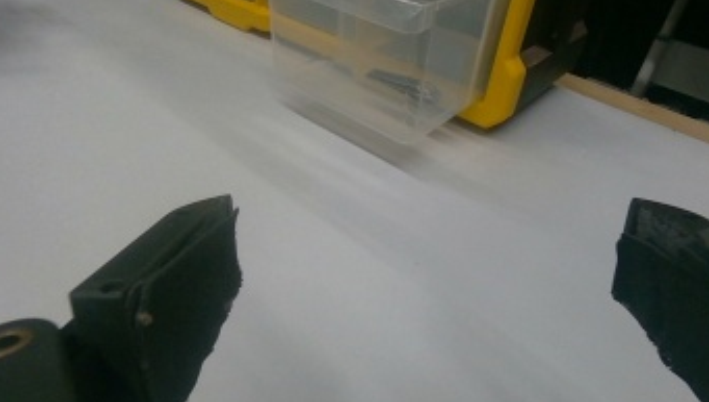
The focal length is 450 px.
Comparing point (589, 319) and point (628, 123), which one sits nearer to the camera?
point (589, 319)

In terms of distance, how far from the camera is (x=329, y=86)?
10.70 inches

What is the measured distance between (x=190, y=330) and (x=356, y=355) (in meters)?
0.110

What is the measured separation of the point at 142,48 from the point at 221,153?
0.175 metres

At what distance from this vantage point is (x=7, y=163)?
0.250m

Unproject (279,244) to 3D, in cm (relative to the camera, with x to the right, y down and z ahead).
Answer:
(-3.5, 2.1, 21.8)

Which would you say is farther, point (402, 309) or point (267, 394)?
point (402, 309)

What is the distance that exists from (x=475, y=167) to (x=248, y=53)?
227 millimetres

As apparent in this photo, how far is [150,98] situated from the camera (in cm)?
31.7

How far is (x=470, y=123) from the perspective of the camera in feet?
1.072

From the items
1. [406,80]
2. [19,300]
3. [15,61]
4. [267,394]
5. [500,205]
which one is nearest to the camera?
[267,394]

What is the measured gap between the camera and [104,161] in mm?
259

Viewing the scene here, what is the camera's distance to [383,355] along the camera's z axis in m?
0.175

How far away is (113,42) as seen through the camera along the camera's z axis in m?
0.387

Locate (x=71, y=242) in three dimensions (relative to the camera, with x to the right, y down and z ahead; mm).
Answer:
(-127, 19, 210)

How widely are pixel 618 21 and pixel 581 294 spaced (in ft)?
4.987

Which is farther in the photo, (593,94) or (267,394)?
(593,94)

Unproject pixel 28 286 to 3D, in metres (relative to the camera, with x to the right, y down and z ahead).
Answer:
(-0.132, 0.035, 0.190)

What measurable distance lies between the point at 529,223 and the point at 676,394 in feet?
0.334

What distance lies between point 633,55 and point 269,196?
1.568 meters

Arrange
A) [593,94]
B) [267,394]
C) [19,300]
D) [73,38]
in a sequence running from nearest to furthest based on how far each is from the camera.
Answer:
[267,394], [19,300], [73,38], [593,94]

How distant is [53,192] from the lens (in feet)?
0.772

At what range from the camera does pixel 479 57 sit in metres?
0.266
